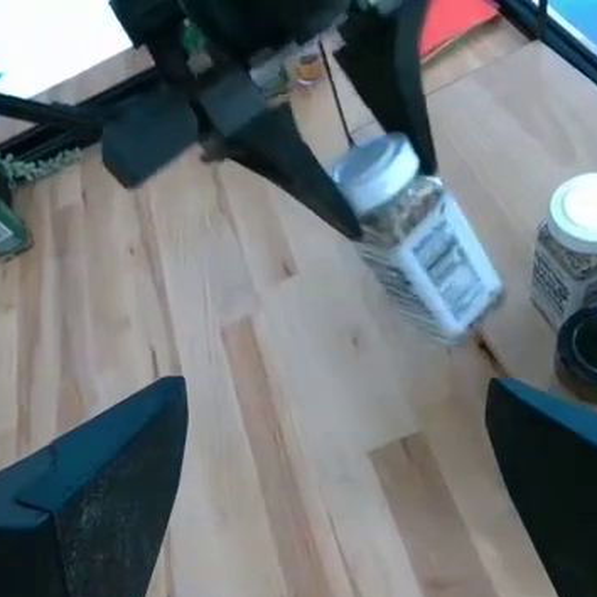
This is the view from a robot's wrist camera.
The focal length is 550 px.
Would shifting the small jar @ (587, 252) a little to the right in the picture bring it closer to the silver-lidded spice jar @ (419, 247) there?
No.
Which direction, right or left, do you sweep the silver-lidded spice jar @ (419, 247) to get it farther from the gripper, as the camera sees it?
Right.
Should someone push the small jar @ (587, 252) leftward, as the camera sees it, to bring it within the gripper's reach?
Yes.
